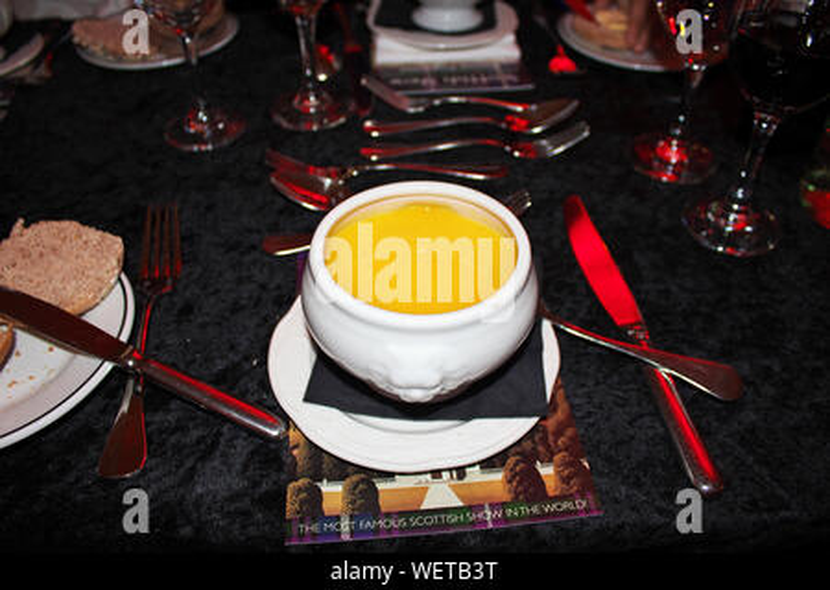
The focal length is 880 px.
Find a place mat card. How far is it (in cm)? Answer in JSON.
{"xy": [443, 493], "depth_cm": 43.7}
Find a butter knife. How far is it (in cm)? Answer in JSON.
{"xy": [639, 332], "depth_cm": 51.4}
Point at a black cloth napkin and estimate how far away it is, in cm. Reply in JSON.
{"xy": [463, 406], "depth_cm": 44.4}
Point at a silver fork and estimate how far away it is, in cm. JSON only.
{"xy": [154, 286], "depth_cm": 54.9}
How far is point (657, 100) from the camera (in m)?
0.75
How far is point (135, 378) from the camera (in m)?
0.48
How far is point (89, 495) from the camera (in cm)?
44.6
